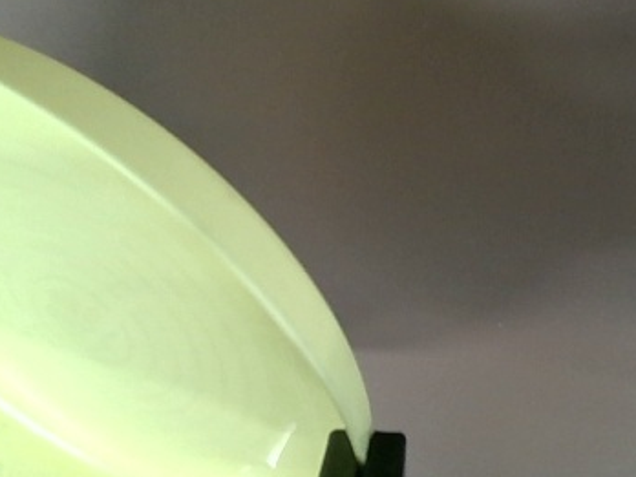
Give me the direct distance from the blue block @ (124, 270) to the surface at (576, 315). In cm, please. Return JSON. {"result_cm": null}
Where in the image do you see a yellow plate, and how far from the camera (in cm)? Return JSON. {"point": [48, 307], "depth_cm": 19.7}
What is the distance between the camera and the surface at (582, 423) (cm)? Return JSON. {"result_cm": 30.8}
